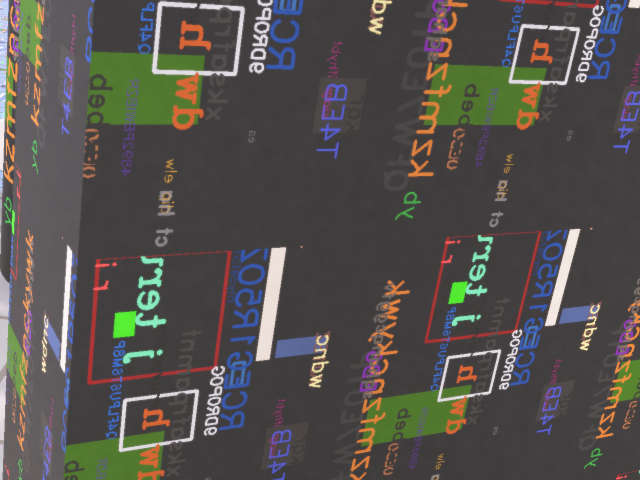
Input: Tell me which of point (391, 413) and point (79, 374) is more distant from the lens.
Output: point (391, 413)
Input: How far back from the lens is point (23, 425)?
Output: 0.235 metres
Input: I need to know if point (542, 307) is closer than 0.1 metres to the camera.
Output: nope
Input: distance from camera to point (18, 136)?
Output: 0.224 metres
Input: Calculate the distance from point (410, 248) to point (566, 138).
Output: 0.045 metres
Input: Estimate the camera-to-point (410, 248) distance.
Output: 0.222 metres
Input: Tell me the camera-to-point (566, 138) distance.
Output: 0.230 metres
